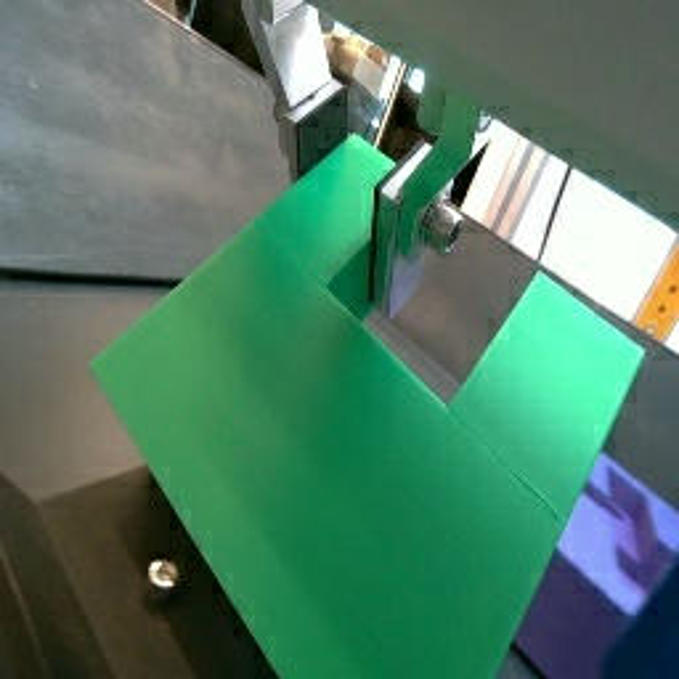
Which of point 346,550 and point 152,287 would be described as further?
point 152,287

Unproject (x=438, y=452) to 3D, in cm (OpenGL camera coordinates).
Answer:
(2.4, -1.9, -9.2)

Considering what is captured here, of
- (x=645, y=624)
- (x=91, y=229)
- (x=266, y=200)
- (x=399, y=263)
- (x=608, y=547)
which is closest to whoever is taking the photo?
(x=399, y=263)

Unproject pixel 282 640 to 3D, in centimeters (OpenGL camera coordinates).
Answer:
(-0.9, -4.3, -7.8)

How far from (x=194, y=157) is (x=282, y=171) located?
0.453ft

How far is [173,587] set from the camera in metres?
0.152

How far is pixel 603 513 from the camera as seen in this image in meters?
0.282

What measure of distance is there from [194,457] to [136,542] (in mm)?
92

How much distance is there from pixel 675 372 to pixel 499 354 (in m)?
0.470

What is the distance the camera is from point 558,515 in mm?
87

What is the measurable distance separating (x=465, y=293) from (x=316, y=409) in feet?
1.584

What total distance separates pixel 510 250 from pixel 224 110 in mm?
365

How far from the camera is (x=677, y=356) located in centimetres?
44.0

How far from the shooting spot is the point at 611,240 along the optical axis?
1.853ft

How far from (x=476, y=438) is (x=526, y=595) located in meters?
0.025

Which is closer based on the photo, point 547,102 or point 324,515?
point 547,102

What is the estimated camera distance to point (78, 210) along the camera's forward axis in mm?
290

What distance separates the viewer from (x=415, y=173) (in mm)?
112

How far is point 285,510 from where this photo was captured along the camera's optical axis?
8.8 cm

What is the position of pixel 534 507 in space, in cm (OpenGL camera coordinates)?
(4.3, -2.7, -8.7)

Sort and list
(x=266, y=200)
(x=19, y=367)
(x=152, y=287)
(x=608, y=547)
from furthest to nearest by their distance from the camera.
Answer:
(x=266, y=200) > (x=152, y=287) > (x=608, y=547) > (x=19, y=367)

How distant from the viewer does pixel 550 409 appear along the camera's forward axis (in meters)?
0.097

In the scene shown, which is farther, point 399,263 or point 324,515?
point 399,263
